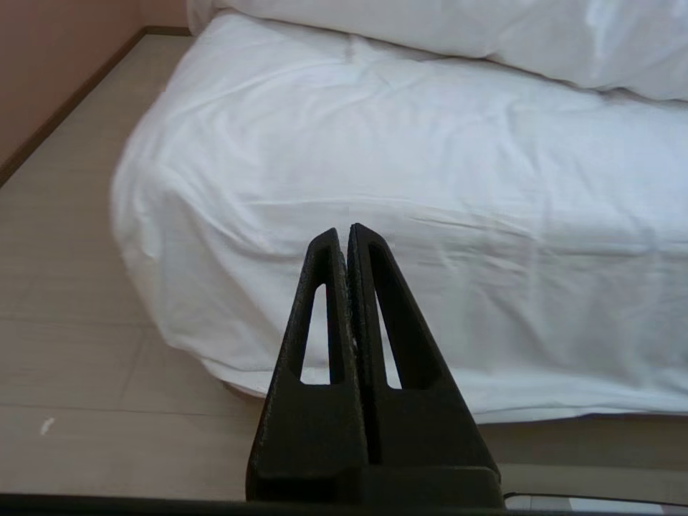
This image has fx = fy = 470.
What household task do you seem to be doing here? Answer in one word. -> Bedmaking
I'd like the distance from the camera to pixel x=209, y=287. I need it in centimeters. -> 46.5 cm
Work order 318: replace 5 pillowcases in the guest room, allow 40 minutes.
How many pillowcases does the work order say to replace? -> 5 pillowcases
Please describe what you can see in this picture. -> A black gripper with its fingers together points toward a bed or couch covered in wrinkled white fabric, with a light floor and a pinkish wall to the left.
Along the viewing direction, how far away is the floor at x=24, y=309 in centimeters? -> 93.4 cm
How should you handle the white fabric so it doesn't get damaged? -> Pinch it gently near an edge and move it slowly so that it doesn't snag or tear.
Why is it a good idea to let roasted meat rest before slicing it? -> Resting helps the meat hold on to its juices when it is cut.
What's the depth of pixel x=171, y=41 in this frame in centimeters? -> 218.7 cm
